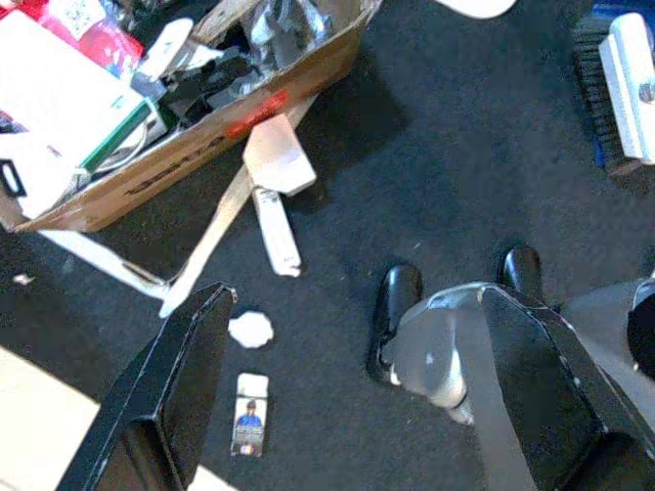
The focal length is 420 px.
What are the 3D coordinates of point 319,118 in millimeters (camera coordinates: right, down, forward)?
(-25, -202, 658)

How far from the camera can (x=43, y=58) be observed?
49.5cm

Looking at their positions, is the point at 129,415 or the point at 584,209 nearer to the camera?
the point at 129,415

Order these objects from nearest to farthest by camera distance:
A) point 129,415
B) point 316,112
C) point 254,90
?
point 129,415 < point 254,90 < point 316,112

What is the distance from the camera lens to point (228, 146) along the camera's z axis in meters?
0.614

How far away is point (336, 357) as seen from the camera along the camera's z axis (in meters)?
0.671

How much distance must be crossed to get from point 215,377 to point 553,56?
794 mm

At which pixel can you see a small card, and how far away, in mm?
(248, 426), 645 mm

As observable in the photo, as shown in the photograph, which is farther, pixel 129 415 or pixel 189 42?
pixel 189 42

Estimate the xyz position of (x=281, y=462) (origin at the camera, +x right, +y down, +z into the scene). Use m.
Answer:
(-0.088, 0.355, 0.671)

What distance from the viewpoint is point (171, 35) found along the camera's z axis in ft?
1.706

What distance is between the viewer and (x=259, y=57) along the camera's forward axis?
1.850ft

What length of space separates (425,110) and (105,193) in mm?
485

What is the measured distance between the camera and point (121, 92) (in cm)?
49.8

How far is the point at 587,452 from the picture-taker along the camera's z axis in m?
0.069

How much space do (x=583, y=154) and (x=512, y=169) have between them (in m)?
0.130

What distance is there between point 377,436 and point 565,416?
0.674 m

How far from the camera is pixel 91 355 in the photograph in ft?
2.102
